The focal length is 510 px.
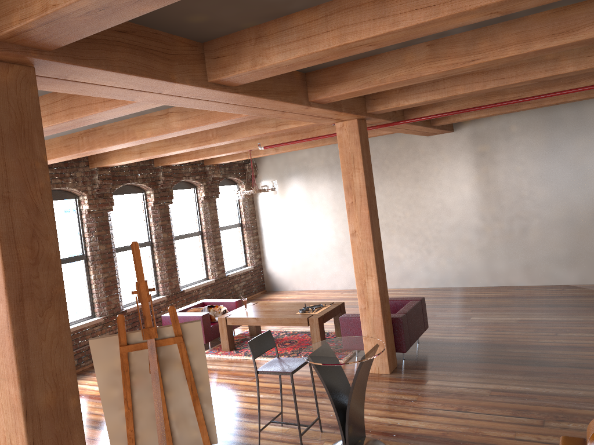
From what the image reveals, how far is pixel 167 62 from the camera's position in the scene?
3150 millimetres

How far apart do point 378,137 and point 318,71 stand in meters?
6.38

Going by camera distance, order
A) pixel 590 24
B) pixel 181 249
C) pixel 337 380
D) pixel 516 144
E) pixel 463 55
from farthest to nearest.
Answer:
pixel 181 249 → pixel 516 144 → pixel 337 380 → pixel 463 55 → pixel 590 24

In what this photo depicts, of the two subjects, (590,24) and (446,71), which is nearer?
(590,24)

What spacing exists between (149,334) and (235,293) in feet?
27.4

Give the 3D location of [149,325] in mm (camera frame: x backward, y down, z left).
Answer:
(-3252, 806, 931)

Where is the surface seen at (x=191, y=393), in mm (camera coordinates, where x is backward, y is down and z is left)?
(-3432, 1303, 703)

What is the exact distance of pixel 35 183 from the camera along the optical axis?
8.02 feet

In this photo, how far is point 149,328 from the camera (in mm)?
3243

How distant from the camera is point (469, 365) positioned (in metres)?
6.09

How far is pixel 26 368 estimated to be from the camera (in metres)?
2.31

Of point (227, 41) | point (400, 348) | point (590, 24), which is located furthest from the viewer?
point (400, 348)

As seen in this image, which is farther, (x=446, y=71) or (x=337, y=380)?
(x=337, y=380)

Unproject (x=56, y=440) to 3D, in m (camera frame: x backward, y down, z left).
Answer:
(-2.40, 1.13, 1.12)

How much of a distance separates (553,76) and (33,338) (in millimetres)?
5000

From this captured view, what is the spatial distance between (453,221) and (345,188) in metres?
4.77

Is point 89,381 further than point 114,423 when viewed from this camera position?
Yes

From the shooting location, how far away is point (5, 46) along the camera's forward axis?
7.41 feet

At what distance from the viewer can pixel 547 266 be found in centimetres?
948

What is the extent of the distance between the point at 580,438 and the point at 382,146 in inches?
318

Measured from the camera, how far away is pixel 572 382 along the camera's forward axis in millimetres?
5295

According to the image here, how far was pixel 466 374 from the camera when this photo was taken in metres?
5.84

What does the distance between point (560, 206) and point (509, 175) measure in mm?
1035
